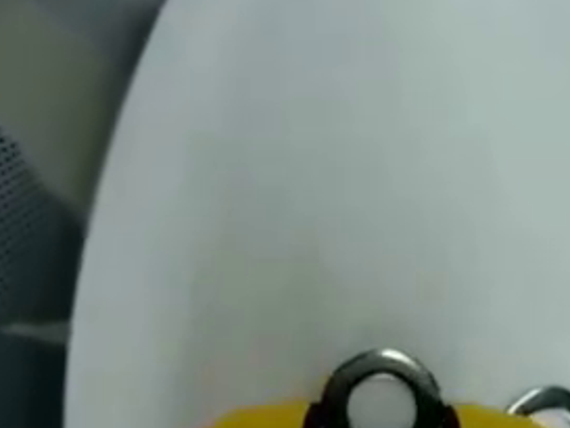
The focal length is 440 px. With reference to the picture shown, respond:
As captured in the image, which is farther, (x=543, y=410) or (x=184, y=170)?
(x=184, y=170)

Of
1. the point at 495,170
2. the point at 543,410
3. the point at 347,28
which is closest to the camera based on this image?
the point at 543,410

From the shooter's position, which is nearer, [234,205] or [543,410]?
[543,410]

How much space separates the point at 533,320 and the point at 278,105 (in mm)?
109

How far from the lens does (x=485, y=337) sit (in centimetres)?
11.7

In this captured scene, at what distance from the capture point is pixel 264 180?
0.471 feet

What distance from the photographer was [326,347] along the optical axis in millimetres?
125

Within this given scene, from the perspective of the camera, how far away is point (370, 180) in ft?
0.45

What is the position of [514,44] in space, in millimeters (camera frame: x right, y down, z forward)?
(84, -64, 141)

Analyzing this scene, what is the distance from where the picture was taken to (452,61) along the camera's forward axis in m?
0.14

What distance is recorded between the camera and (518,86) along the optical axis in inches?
5.36

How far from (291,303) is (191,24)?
11.9 centimetres

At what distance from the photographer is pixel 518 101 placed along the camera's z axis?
13.5cm

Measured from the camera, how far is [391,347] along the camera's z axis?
0.400ft

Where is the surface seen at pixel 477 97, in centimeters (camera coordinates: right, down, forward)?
(6.5, -4.1, 13.8)

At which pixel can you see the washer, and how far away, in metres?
(385, 372), 0.120 metres

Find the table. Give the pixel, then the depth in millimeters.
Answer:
(516, 80), 137 millimeters

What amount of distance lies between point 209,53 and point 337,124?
60mm

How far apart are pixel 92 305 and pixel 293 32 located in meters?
0.12
